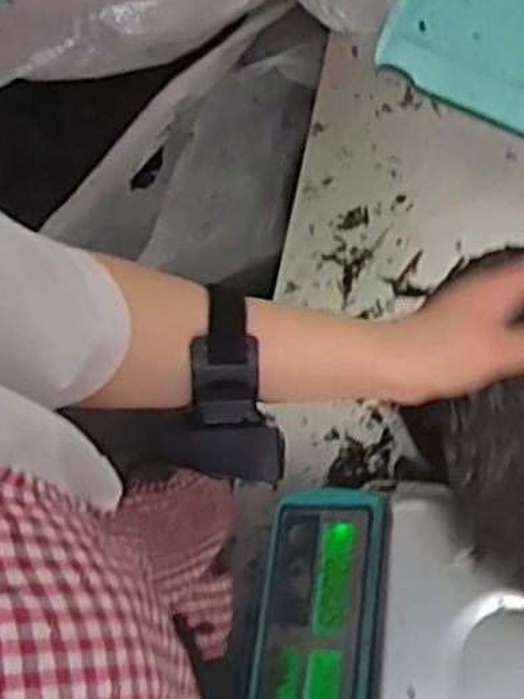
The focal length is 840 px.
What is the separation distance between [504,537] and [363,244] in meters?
0.361

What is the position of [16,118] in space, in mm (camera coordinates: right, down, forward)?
(-246, -237, 887)

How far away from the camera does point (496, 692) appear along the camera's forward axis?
497 mm

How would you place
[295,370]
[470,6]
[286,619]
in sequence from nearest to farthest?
[295,370], [286,619], [470,6]

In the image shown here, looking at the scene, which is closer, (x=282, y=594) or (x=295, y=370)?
(x=295, y=370)

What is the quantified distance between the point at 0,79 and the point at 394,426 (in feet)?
1.483

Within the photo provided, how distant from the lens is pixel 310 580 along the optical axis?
1.905 feet

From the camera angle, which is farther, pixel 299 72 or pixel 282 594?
pixel 299 72

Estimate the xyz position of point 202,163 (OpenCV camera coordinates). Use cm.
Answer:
(-5.3, -17.5, 79.0)

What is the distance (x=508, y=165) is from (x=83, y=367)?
1.682 ft

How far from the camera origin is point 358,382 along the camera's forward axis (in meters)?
0.457

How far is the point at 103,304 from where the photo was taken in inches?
16.32

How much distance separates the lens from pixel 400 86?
2.618ft

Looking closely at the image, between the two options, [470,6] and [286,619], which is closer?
[286,619]

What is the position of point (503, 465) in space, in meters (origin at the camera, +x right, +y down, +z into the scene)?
(0.141, 0.067, 0.476)

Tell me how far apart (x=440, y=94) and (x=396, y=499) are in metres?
0.433

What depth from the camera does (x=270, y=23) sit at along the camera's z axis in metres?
0.845

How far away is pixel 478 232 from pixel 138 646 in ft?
1.852

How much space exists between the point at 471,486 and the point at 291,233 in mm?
364

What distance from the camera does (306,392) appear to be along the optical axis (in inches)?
18.23

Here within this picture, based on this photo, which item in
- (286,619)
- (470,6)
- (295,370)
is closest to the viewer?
(295,370)

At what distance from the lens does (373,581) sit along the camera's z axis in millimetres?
544

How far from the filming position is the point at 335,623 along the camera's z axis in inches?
21.90
